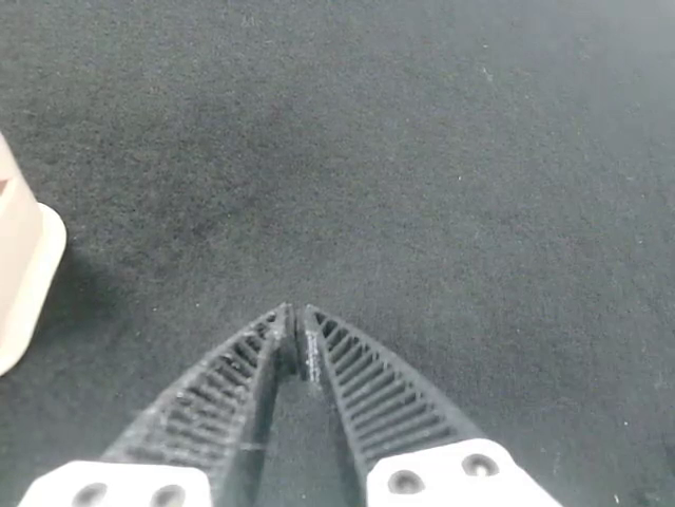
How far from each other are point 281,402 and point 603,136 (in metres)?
0.243

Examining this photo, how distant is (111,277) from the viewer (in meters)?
0.187

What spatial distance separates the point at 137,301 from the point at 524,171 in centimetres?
20.3

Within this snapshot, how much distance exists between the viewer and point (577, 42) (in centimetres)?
32.5

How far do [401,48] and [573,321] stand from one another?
0.590ft

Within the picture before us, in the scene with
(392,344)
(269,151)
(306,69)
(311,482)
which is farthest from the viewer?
(306,69)

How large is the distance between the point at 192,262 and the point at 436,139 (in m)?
0.143

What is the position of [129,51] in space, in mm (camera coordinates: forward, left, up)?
(242, 102, 98)

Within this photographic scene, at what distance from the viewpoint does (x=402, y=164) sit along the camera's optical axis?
244 mm

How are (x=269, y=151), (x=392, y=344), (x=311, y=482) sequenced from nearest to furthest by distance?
(x=311, y=482), (x=392, y=344), (x=269, y=151)

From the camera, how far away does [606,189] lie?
265mm

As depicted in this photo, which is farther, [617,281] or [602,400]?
[617,281]

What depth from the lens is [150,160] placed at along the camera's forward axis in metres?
0.215

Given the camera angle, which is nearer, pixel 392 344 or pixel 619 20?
pixel 392 344

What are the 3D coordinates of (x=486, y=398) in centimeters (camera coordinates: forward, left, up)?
(19.4, -6.3, -6.1)

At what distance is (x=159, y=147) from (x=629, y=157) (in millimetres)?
260

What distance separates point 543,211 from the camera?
0.812ft

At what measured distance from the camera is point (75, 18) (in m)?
0.245

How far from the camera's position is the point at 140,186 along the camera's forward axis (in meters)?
0.208

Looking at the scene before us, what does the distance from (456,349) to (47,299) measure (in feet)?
0.527

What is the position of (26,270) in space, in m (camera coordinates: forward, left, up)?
(0.167, 0.106, -0.008)

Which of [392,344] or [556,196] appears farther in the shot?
[556,196]

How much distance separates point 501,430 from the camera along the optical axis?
18.9 centimetres
